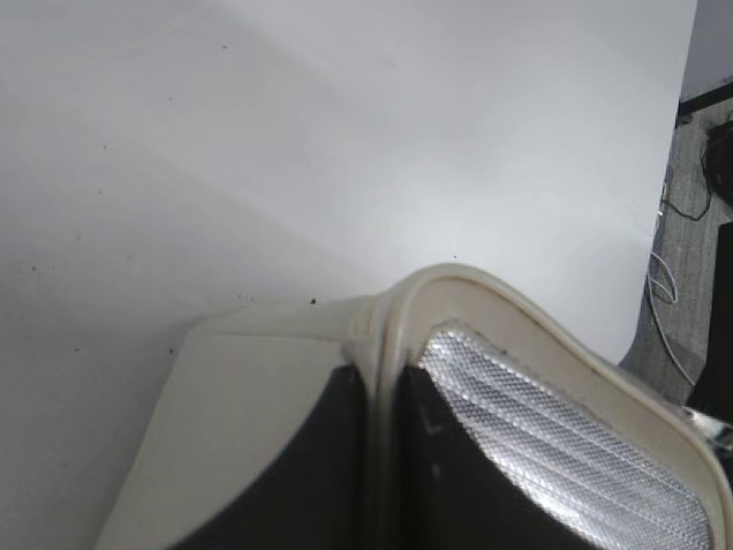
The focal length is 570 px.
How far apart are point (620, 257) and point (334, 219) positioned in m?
0.231

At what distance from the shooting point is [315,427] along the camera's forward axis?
92 mm

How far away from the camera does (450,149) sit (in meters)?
0.347

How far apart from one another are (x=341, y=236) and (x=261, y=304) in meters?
0.058

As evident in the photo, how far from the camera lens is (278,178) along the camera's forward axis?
0.286m

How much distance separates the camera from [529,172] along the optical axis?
379mm

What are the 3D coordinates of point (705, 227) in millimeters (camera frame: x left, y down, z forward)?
(-978, -137, 1646)

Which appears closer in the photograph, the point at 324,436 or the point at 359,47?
the point at 324,436

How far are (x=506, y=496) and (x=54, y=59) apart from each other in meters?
0.257

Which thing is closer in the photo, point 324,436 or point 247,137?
point 324,436

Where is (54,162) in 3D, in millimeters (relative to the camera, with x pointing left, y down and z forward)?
(130, -47, 237)

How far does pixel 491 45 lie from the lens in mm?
380

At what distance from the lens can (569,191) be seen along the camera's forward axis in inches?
15.61

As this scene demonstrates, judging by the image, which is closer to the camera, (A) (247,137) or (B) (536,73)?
(A) (247,137)

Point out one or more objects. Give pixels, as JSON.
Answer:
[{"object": "mesh", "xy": [551, 426]}]

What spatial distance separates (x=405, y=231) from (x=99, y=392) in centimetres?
17.2

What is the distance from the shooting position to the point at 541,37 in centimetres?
40.6

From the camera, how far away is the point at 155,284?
248mm
